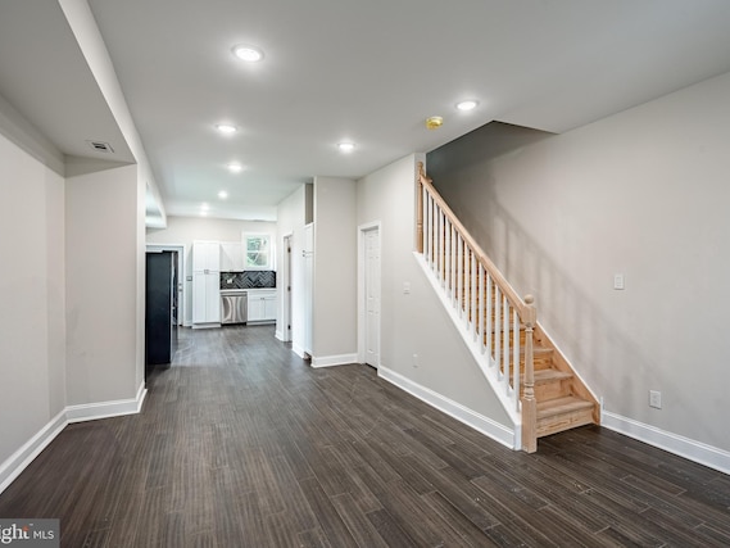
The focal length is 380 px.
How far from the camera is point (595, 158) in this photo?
3.23m

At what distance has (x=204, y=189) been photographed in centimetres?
633

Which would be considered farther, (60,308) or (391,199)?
(391,199)

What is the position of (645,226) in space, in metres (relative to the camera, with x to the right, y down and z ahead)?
(2.20, -0.37, 2.87)

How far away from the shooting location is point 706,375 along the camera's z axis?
254cm

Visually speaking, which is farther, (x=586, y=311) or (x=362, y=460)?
(x=586, y=311)

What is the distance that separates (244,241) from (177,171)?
4698mm

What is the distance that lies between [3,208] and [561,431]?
14.1 feet

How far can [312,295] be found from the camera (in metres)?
5.48

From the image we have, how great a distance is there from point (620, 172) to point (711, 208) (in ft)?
2.36

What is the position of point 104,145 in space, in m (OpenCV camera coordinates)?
(-2.12, -1.05, 3.20)

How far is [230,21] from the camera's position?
2.01 metres

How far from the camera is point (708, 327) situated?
253cm

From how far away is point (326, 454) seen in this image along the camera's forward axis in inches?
110

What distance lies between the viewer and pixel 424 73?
2.51m

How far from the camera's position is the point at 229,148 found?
13.6ft

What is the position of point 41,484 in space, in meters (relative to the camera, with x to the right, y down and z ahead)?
(-2.02, 1.32, 2.47)

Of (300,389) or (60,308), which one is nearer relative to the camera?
(60,308)

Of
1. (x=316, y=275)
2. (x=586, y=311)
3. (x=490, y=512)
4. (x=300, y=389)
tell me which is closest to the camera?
(x=490, y=512)

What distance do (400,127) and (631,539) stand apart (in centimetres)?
328

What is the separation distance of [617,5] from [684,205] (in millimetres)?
1605

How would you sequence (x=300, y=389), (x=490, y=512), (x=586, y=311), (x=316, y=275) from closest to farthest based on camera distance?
(x=490, y=512) → (x=586, y=311) → (x=300, y=389) → (x=316, y=275)

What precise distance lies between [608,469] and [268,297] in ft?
27.3
